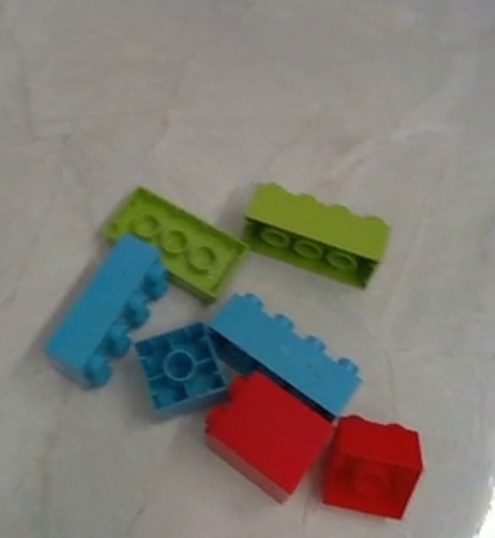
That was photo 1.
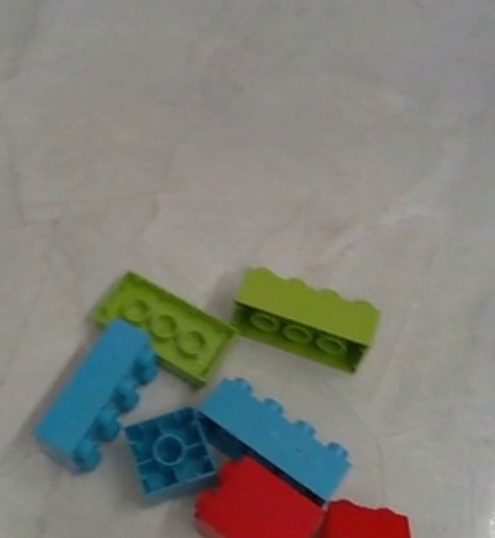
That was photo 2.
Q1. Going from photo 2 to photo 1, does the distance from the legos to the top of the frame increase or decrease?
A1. Decrease.

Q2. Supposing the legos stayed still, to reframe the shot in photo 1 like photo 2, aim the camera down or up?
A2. Up.

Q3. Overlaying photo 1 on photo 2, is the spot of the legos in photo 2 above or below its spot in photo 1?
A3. Below.

